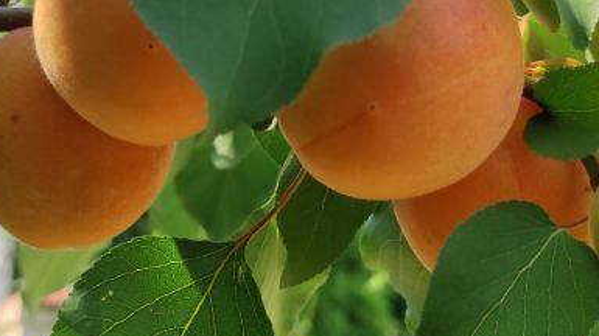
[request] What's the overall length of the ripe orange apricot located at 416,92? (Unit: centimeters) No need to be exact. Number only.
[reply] 5
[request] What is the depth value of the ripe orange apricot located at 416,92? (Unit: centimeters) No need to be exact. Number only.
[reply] 34
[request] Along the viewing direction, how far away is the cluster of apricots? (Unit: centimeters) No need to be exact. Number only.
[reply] 34
